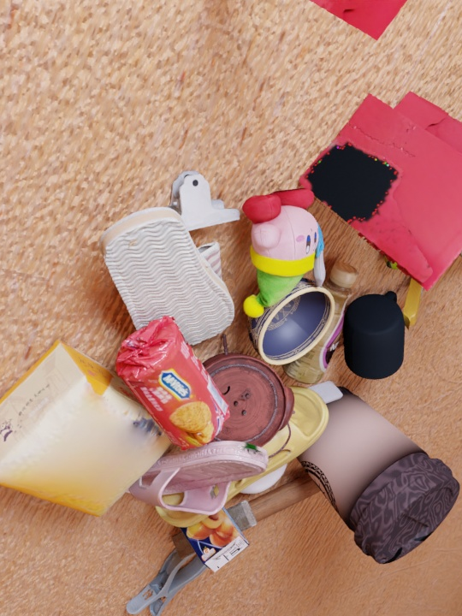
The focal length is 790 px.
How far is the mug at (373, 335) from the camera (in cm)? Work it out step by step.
Opposite edges: (373, 294), (373, 379)
Real span parallel to the image plane ≈ 12.0 cm
Span in the image = 379 - 294 = 85 px
Distance = focal length * real span / span in the image = 790 * 12.0 / 85 = 111.5 cm
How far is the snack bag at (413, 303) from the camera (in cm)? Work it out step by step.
Opposite edges: (416, 280), (406, 326)
Real span parallel to the image plane ≈ 6.8 cm
Span in the image = sqrt((416 - 406)^2 + (326 - 280)^2) = 47 px
Distance = focal length * real span / span in the image = 790 * 6.8 / 47 = 114.3 cm
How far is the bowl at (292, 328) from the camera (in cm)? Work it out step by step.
Opposite edges: (257, 352), (333, 296)
Real span parallel to the image plane ≈ 11.4 cm
Span in the image = sqrt((333 - 257)^2 + (352 - 296)^2) = 94 px
Distance = focal length * real span / span in the image = 790 * 11.4 / 94 = 95.8 cm
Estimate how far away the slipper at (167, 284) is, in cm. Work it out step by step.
Opposite edges: (135, 212), (198, 343)
Real span parallel to the image plane ≈ 14.8 cm
Span in the image = sqrt((198 - 135)^2 + (343 - 212)^2) = 145 px
Distance = focal length * real span / span in the image = 790 * 14.8 / 145 = 80.6 cm
